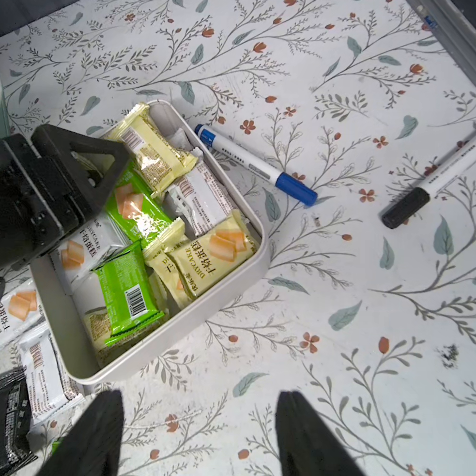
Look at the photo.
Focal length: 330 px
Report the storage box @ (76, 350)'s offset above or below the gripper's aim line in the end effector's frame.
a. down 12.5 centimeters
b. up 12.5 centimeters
a

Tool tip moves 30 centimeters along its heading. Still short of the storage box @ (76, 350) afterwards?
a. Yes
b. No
b

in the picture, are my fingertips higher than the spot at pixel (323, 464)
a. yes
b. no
a

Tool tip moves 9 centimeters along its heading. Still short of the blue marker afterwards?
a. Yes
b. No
a

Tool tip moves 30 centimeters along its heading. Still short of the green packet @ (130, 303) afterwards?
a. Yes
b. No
b

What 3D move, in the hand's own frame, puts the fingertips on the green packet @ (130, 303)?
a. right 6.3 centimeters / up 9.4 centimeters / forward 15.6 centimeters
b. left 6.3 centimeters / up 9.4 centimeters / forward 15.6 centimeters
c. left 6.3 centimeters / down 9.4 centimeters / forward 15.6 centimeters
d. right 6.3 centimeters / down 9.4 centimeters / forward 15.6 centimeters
c

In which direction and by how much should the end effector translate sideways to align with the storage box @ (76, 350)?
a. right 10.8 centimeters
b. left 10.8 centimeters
b

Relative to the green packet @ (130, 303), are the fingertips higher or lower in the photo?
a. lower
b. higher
a

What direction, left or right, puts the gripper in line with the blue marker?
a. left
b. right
b

